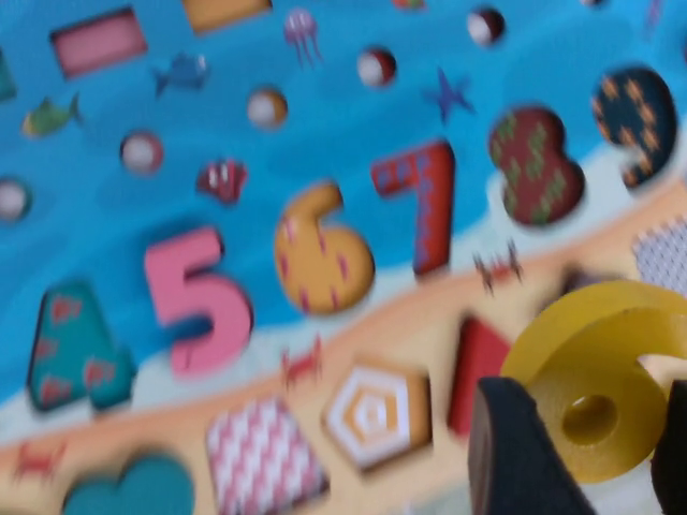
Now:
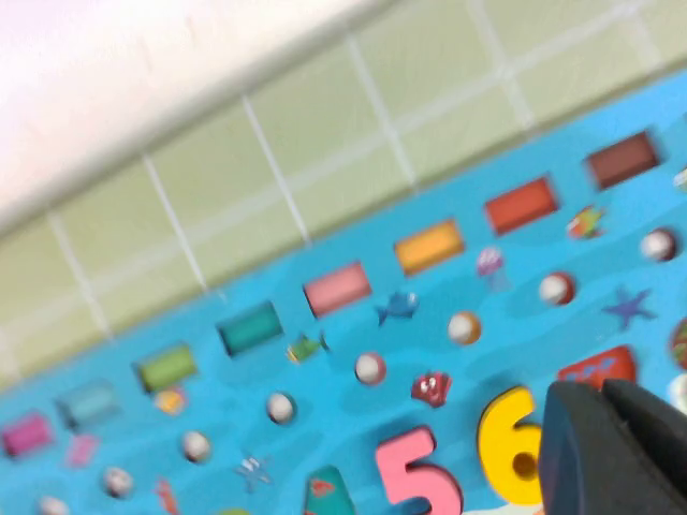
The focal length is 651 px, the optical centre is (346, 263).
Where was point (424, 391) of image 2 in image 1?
[213, 183]
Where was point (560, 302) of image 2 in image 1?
[378, 83]
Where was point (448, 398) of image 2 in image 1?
[242, 193]
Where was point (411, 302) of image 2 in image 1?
[200, 67]
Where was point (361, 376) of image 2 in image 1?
[128, 159]
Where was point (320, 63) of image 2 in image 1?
out of view
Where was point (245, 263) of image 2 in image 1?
out of view
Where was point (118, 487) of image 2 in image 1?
out of view
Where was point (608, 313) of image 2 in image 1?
[428, 103]
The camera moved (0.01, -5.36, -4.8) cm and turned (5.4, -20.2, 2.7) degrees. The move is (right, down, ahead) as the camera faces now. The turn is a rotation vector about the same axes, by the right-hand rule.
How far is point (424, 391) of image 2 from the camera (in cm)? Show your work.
In image 1: (213, 183)
Lens distortion: small
Without the rotation = (213, 183) rotated by (-5.4, 20.2, -2.7) degrees = (443, 247)
Disparity in y = 247 - 391 = -144 px
Pixels from centre = 247 - 263 = -16 px
Depth = (focal length × move down - pixels from centre × move ahead) / disparity = (651 × (-5.36) - (-16) × (-4.8)) / (-144) = (-3489.36 - 76.8) / (-144) = -3566.16 / (-144) = 24.8 cm
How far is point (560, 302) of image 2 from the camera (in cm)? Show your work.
In image 1: (378, 83)
Lens distortion: small
Without the rotation = (378, 83) rotated by (-5.4, 20.2, -2.7) degrees = (611, 129)
Disparity in y = 129 - 302 = -173 px
Pixels from centre = 129 - 263 = -134 px
Depth = (focal length × move down - pixels from centre × move ahead) / disparity = (651 × (-5.36) - (-134) × (-4.8)) / (-173) = (-3489.36 - 643.2) / (-173) = -4132.56 / (-173) = 23.9 cm
